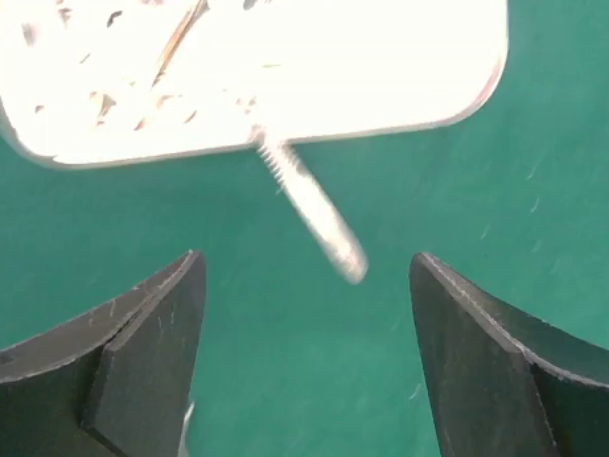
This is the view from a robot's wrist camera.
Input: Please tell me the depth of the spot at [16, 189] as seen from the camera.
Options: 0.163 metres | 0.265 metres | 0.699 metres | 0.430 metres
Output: 0.265 metres
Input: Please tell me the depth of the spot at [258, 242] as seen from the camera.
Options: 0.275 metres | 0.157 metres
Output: 0.275 metres
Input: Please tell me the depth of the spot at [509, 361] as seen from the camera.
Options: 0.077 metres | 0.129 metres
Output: 0.077 metres
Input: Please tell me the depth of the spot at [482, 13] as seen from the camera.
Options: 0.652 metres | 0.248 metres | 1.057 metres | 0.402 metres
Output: 0.248 metres
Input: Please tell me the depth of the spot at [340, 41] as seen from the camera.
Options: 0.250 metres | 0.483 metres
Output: 0.250 metres
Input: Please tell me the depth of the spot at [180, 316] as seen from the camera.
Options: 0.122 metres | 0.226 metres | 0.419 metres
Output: 0.122 metres
